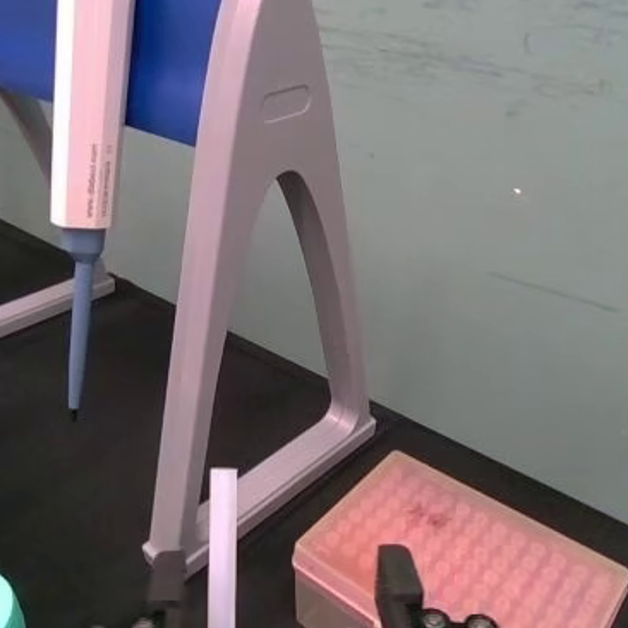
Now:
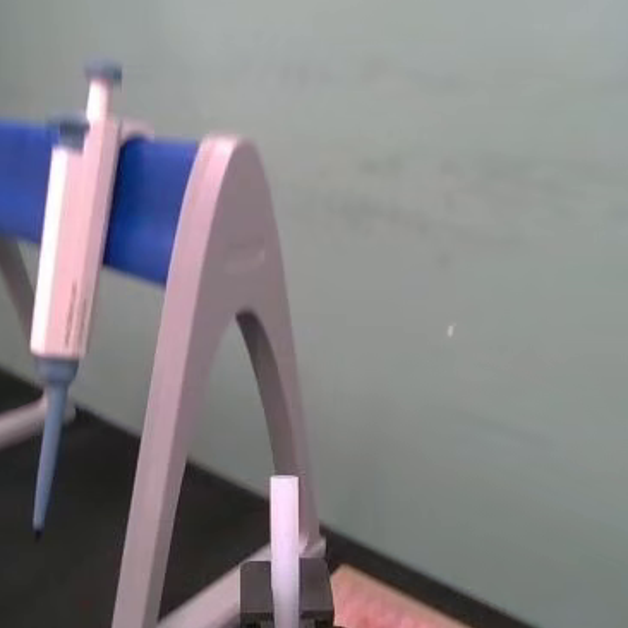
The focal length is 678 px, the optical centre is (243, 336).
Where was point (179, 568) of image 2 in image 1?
[221, 449]
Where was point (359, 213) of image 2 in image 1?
[419, 58]
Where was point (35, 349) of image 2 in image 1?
[55, 220]
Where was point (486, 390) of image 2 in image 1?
[554, 257]
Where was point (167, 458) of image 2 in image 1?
[203, 338]
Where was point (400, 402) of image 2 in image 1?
[458, 270]
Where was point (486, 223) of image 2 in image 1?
[568, 65]
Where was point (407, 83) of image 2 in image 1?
out of view
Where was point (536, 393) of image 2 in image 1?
[610, 260]
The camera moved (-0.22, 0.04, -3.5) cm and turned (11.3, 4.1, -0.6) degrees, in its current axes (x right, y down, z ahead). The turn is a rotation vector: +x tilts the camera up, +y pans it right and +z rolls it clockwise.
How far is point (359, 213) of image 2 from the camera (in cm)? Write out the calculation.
In image 1: (419, 58)
Lens distortion: small
With the camera's turn undone = (419, 58) rotated by (-11.3, -4.1, 0.6) degrees = (362, 209)
Disparity in y = 209 - 213 = -4 px, too small to triangulate
Depth ~ 69.9 cm
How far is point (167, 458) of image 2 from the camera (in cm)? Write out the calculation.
In image 1: (203, 338)
Lens distortion: small
With the camera's turn undone = (203, 338) rotated by (-11.3, -4.1, 0.6) degrees = (152, 473)
Disparity in x = 152 - 167 = -15 px
Pixels from centre = 152 - 243 = -91 px
Depth = (focal length * move right - pixels from centre * move ahead) / disparity = (678 * (-0.22) - (-91) * (-3.5)) / (-15) = (-149.16 - 318.5) / (-15) = -467.66 / (-15) = 31.2 cm
